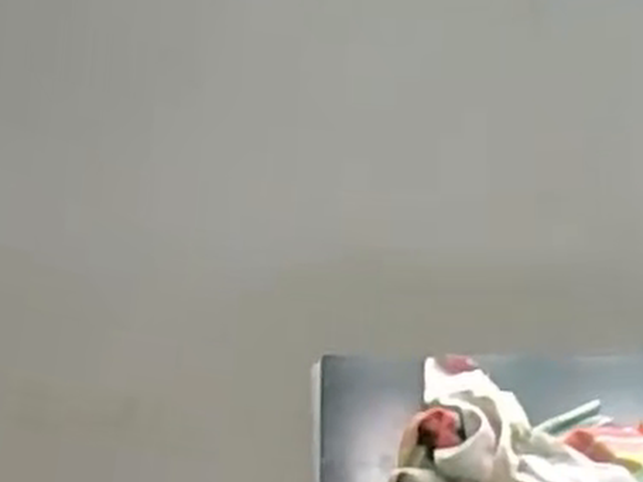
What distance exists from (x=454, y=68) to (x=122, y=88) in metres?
0.490

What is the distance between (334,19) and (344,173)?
40.0 centimetres

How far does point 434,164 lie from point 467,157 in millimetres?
57

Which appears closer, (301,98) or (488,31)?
(488,31)

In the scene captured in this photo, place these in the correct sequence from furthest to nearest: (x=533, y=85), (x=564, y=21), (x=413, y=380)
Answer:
(x=533, y=85), (x=564, y=21), (x=413, y=380)

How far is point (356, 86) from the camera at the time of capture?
1511 mm

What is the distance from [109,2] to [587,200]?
82.4 cm

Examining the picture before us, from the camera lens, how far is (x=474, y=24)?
51.25 inches

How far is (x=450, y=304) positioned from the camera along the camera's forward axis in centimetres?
153.2

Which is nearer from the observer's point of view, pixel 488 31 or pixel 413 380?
pixel 413 380

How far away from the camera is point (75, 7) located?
1.464 m

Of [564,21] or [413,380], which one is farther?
[564,21]

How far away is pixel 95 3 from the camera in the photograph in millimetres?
1408

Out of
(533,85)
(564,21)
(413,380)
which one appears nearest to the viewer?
(413,380)

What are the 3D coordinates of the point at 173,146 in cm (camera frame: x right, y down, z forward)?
(-23.3, -15.1, 163.8)

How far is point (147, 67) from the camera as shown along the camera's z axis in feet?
4.894

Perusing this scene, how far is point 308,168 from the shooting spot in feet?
5.510

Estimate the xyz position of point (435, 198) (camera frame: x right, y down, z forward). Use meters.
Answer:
(0.194, -0.072, 1.723)

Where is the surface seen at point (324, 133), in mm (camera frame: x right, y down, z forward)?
(5, -170, 1614)

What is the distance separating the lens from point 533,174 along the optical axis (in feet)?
5.409

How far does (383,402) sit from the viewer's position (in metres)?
0.705

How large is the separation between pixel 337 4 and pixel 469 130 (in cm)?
37.1

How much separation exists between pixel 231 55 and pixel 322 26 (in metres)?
0.162
